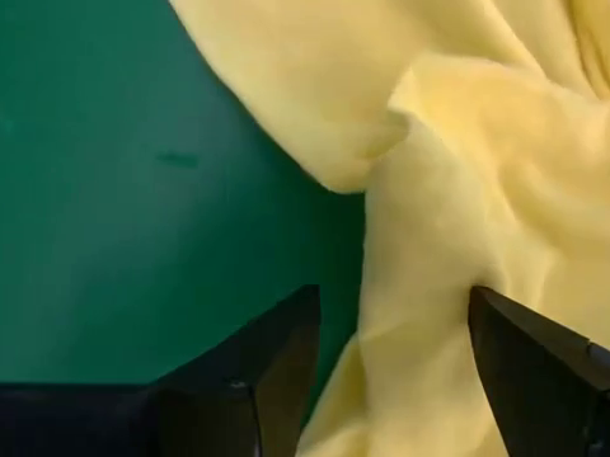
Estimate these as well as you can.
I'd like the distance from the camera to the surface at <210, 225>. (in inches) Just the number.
4.7
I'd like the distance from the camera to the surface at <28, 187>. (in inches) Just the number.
4.4
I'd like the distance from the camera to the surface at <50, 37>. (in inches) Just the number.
4.4
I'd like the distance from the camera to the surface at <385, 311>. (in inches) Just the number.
4.3
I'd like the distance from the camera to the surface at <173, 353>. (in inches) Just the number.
4.7
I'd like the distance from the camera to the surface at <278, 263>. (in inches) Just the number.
4.8
